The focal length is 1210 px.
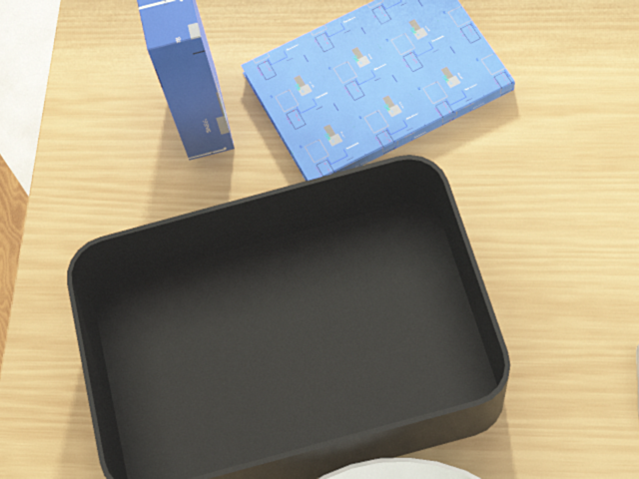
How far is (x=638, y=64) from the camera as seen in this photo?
104.7 cm

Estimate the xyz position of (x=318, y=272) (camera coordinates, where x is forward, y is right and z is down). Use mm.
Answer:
(988, -1, 27)

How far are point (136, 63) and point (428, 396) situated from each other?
0.41m

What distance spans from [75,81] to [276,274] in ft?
0.89

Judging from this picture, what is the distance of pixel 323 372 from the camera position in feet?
3.12

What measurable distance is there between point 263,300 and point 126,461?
0.17 meters

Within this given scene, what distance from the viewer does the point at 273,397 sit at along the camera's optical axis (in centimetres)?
94.7

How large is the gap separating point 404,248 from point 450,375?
11.4 centimetres

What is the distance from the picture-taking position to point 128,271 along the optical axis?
98.9cm

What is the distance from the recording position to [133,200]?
103.3cm

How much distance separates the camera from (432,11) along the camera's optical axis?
1072 mm

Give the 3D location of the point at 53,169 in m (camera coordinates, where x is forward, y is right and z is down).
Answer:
(1.053, -0.233, -0.062)

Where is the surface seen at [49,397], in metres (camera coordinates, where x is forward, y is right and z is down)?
(0.965, -0.217, 0.127)

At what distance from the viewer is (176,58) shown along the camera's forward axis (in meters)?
0.91

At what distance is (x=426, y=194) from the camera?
98.2cm

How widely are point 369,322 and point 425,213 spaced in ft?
0.35

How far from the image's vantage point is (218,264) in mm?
998
